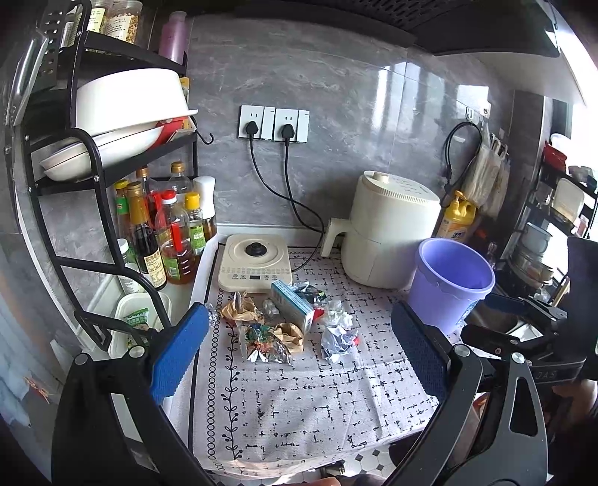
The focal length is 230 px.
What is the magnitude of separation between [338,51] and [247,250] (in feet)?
1.91

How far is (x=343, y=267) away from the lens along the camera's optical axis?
60.3cm

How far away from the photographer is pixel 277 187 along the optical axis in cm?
61.8

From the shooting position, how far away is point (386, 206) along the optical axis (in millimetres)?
449

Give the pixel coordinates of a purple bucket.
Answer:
(450, 281)

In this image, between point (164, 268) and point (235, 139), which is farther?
point (235, 139)

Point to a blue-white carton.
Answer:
(292,305)

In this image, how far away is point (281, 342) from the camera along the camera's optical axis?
36.3 centimetres

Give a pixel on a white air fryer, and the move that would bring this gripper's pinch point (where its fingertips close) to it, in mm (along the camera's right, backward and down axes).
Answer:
(391, 228), offset (199, -337, -59)

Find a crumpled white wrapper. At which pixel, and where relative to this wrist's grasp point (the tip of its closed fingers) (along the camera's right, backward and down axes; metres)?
[338, 337], offset (0.069, -0.234, 0.131)

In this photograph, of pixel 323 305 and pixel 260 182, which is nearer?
pixel 323 305

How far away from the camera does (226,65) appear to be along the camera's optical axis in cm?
42.6

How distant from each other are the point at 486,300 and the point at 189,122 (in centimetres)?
66.1

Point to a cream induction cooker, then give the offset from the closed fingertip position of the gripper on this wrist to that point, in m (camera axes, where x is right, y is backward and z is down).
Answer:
(255, 268), offset (-0.102, -0.407, 0.034)

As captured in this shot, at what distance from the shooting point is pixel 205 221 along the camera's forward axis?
558 millimetres

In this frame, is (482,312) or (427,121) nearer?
(427,121)

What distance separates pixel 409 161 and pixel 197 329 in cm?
71.4

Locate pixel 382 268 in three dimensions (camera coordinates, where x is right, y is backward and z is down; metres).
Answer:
(0.197, -0.517, 0.067)

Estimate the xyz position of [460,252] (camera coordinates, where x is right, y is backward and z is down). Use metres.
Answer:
(0.395, -0.460, 0.030)

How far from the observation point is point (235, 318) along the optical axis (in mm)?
387

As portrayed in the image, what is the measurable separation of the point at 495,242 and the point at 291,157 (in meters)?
0.82

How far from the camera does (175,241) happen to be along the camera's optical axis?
17.13 inches
